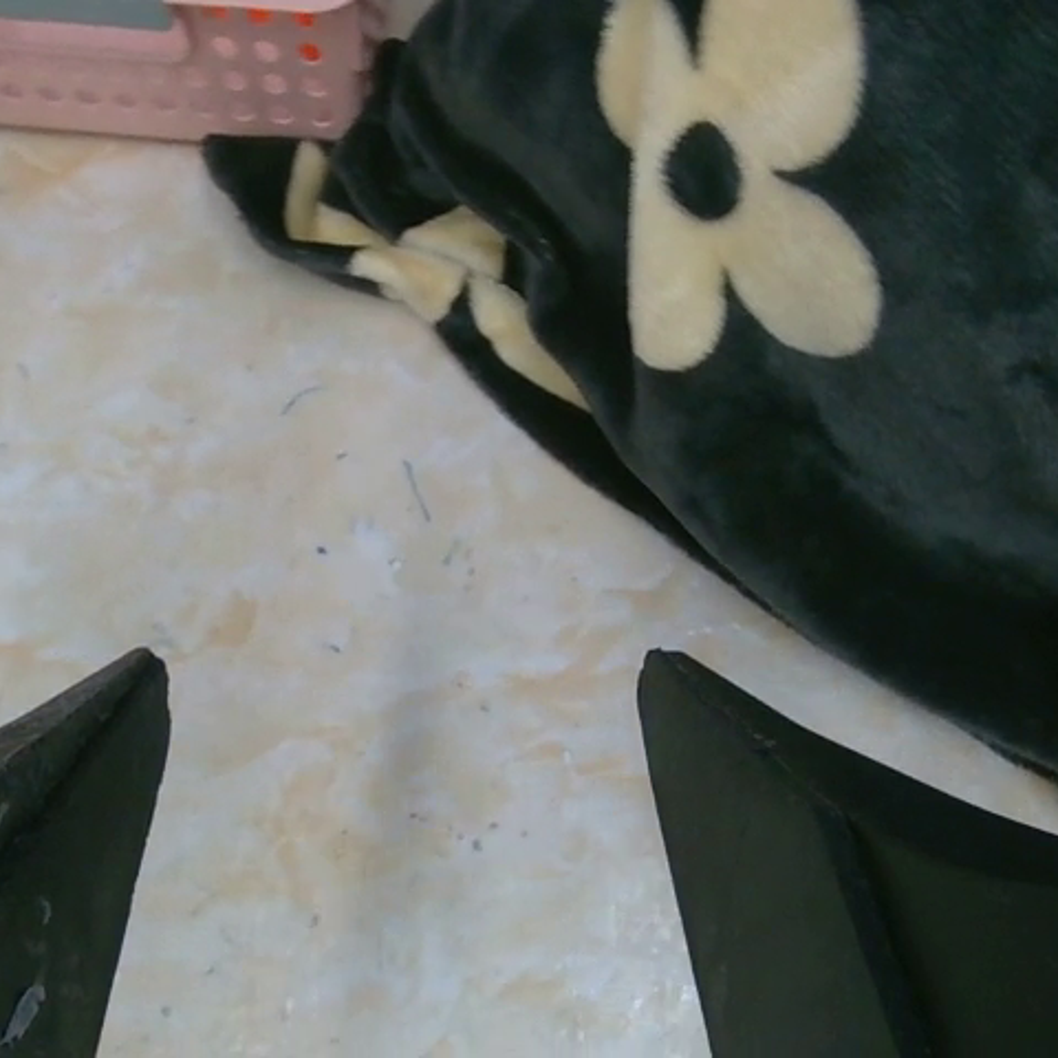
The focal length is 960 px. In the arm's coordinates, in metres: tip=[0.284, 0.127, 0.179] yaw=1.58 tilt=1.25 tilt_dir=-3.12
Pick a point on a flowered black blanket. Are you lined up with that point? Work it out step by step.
Flowered black blanket: pixel (1045, 355)
Where the gripper would land if it went straight down: (431, 795)
Gap right in the image: about 0.144 m
Gap up in the image: about 0.084 m
Image right, in the arm's axes = (cos(yaw), sin(yaw)) = (cos(1.58), sin(1.58)) = (-0.009, 1.000)
Image up, in the arm's axes = (-sin(yaw), cos(yaw)) = (-1.000, -0.009)
Move = gap right * image right + gap up * image up = 0.144 * (-0.009, 1.000) + 0.084 * (-1.000, -0.009) = (-0.085, 0.143) m
Goal = tip + move = (0.284, 0.127) + (-0.085, 0.143) = (0.199, 0.270) m
Length of the move = sqrt((-0.085)^2 + 0.143^2) = 0.166 m
Lined up (within 0.02 m)? 0.166 >= 0.02, so no
